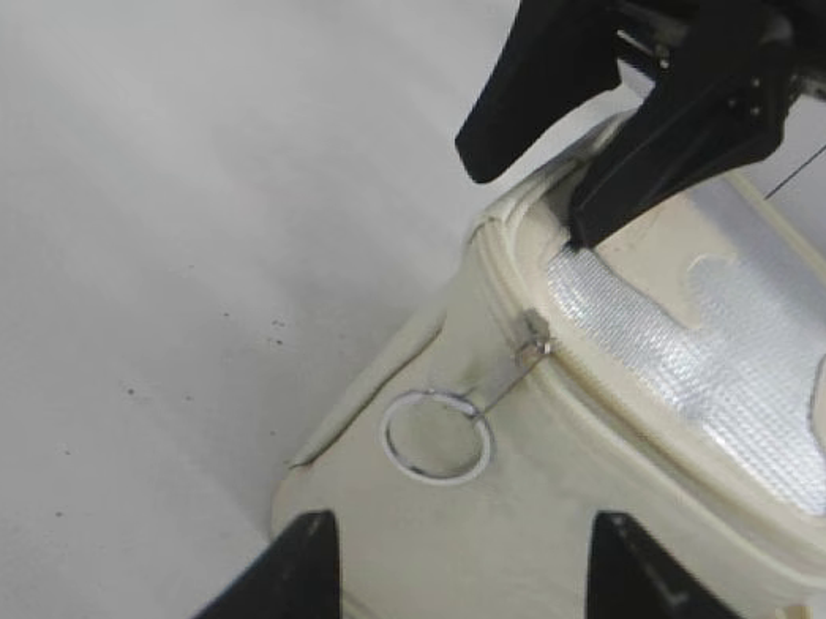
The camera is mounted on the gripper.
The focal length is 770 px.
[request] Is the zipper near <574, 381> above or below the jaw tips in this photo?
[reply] above
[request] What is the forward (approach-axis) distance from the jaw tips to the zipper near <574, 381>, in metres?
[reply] about 0.075 m
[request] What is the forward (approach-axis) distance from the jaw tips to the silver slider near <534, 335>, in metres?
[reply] about 0.078 m
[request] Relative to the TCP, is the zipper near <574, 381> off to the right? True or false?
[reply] true
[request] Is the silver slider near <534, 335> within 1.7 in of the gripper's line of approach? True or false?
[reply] true
